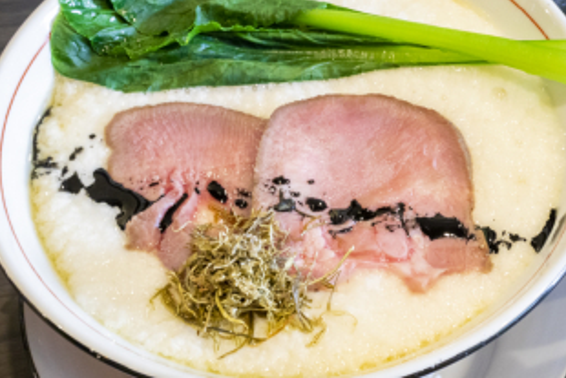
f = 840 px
**Question:** Grasp planning: width of the pink meat slice @ column 373, row 179? Reply in plain English.
**Answer:** Approximately 7.7 centimetres.

**Question:** From the camera, how far is the shredded kombu garnish? Reply in plain English.
**Answer:** Somewhere near 22.7 centimetres.

**Question:** To grasp the shredded kombu garnish, what opening width is needed? Reply in plain English.
**Answer:** It's about 4.5 centimetres across.

